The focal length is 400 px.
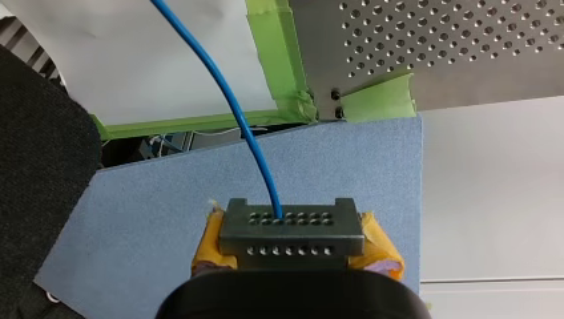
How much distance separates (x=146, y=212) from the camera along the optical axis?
575 millimetres

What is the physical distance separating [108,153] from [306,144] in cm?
56.2

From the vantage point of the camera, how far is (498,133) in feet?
2.628

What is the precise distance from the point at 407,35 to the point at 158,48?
10.20 inches

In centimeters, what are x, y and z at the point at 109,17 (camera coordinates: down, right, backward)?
(-15.8, -18.0, -41.6)

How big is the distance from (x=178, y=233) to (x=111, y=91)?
0.232 m

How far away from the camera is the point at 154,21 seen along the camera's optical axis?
1.336ft

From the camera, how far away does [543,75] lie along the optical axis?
1.365 ft

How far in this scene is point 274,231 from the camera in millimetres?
115

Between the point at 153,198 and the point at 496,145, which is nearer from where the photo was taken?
the point at 153,198

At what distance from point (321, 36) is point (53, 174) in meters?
0.348

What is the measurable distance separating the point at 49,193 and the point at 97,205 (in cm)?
9.3

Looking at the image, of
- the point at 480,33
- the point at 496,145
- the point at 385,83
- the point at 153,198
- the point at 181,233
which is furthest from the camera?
the point at 496,145

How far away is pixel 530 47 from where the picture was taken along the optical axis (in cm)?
39.1

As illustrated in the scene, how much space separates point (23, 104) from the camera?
0.457 meters

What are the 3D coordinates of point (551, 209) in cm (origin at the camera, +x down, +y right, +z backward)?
(7.8, 54.0, -81.1)

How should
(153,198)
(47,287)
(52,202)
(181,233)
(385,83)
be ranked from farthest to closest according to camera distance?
(47,287) > (181,233) > (153,198) > (52,202) > (385,83)

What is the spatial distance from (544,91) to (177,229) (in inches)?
19.89

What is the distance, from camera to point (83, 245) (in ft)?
2.044

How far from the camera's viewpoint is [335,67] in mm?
428

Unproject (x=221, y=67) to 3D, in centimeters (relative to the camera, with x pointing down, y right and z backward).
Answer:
(-11.4, -6.8, -44.0)

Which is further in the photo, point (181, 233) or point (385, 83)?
point (181, 233)

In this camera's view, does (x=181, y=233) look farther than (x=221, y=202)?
Yes
